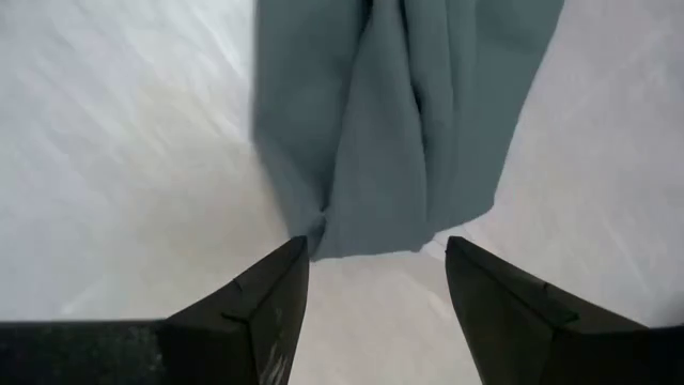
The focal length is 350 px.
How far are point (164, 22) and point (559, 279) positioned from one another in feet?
0.872

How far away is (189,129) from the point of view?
16.0 cm

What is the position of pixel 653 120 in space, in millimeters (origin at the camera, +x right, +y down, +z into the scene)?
(200, -47, 219)

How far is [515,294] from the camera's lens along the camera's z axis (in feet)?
0.224

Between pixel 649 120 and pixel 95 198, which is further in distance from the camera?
pixel 649 120

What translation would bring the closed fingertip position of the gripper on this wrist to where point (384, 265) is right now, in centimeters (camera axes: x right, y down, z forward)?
(1.3, 2.2, 8.3)

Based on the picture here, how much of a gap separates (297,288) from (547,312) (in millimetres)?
55

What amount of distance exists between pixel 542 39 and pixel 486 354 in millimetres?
181

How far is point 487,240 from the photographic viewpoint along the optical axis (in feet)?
0.674

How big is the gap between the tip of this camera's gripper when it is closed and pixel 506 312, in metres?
0.045

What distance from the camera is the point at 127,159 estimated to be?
156 mm

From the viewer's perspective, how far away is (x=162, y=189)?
0.529ft

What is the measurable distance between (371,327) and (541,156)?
14.3cm

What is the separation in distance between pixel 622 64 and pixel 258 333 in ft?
0.848

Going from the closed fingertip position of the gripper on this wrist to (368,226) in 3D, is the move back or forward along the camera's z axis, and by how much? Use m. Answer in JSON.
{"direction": "forward", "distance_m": 0.070}

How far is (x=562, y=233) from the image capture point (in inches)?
8.54

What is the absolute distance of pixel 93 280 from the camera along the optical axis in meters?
0.160

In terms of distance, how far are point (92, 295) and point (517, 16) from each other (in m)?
0.255

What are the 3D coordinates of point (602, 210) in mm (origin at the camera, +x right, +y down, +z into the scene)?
(169, 11, 221)

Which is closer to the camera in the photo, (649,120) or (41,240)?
(41,240)

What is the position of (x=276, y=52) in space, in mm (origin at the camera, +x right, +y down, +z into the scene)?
(-31, -65, 159)

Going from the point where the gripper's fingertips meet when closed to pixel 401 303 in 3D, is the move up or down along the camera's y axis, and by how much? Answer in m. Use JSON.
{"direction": "down", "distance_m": 0.045}

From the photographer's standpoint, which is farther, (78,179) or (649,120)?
(649,120)

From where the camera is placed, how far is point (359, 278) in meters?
0.190

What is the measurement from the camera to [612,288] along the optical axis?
0.762 ft
